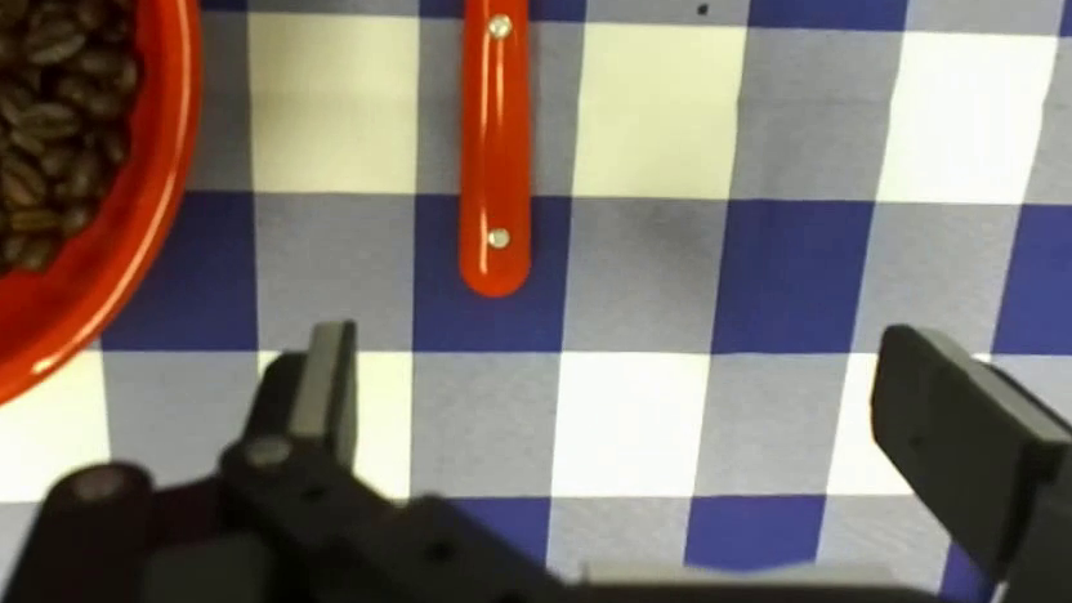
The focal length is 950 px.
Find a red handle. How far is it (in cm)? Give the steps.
Pixel: (496, 121)
Edges: (464, 115), (529, 117)
Apparent span = sqrt((529 - 464)**2 + (117 - 115)**2) = 65 px
Real span ~ 1.6 cm
Distance from the camera = focal length * real span / apparent span = 950 * 1.6 / 65 = 23.4 cm
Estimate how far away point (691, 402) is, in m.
0.261
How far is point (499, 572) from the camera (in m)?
0.090
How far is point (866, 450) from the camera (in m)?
0.269
